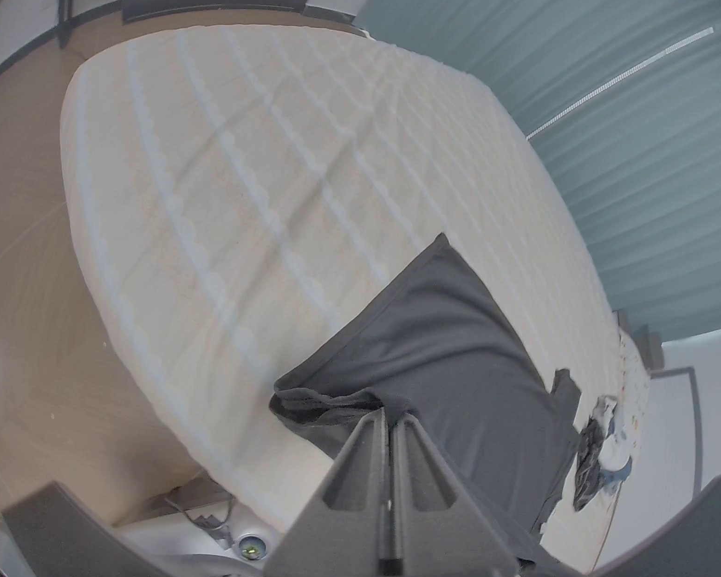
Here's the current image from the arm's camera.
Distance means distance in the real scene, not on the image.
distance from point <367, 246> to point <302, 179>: 0.10 m
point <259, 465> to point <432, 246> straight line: 0.30 m
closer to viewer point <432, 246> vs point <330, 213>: point <330, 213>
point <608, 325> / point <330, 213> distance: 1.36 m
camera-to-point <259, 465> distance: 0.16 m
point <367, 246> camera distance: 0.27 m
